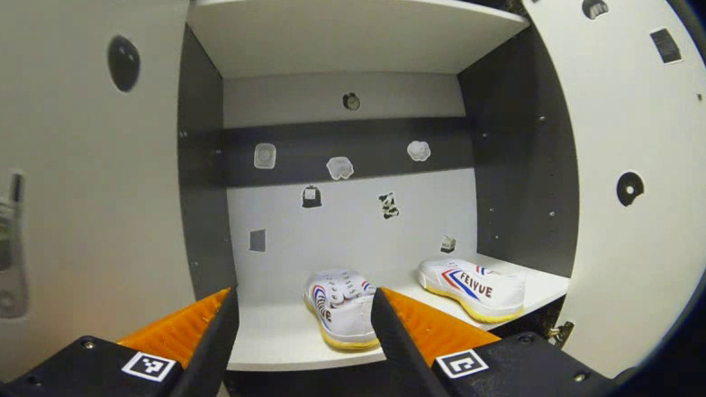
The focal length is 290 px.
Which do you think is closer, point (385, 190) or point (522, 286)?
point (522, 286)

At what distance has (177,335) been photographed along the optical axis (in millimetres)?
89

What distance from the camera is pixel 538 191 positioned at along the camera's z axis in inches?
14.70

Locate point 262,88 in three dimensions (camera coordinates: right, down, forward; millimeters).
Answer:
(-150, -212, 438)

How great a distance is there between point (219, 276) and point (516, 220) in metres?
0.468

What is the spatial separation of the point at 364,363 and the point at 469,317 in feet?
0.456

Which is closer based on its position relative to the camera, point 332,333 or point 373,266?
point 332,333

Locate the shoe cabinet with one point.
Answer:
(348, 28)

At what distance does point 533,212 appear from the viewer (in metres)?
0.390

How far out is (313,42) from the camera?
1.152ft

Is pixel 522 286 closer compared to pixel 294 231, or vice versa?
pixel 522 286

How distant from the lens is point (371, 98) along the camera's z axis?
18.73 inches

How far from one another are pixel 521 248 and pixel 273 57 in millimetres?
535

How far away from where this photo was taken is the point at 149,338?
0.260ft

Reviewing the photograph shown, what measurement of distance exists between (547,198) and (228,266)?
498mm

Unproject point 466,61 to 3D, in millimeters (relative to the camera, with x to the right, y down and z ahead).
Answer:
(225, -276, 452)

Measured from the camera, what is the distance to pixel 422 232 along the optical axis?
507mm

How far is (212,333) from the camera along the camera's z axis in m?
0.097
